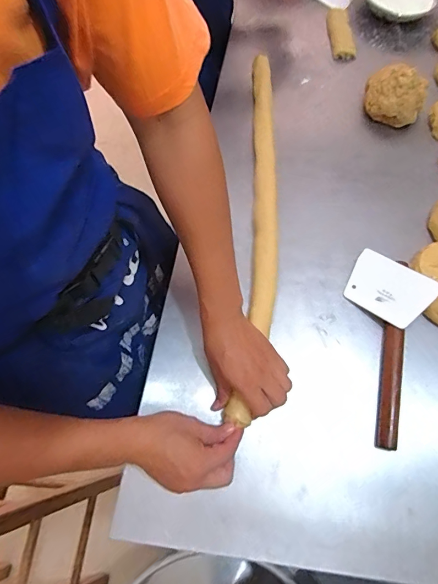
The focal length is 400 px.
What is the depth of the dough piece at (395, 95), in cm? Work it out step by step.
Edge pixels: (396, 62), (395, 129)
Actual size ≈ 13.0 cm
Size in the image = √((396 - 395)² + (129 - 62)²) = 67 px
Depth = focal length × actual size / size in the image = 400 × 13.0 / 67 = 77.6 cm
